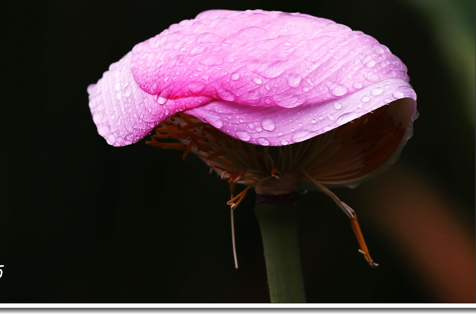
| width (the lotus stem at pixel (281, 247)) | 0.4in |
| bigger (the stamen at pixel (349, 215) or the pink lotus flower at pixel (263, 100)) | the pink lotus flower |
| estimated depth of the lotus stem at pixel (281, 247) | 10.2in |
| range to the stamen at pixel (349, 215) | 10.1in |
